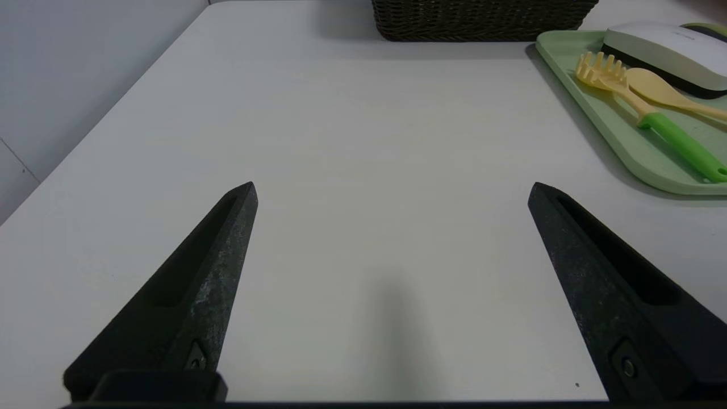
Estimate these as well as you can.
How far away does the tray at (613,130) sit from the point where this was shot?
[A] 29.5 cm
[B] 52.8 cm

A

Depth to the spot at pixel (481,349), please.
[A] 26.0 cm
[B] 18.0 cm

B

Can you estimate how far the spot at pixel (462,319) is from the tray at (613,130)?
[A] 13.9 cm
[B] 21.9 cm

B

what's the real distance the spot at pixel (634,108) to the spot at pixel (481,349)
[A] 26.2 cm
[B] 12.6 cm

A

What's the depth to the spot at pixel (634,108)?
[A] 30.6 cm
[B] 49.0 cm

A

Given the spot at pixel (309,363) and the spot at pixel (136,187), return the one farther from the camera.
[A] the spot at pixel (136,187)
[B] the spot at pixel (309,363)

A

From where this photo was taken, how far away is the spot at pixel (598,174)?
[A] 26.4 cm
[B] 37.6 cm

A

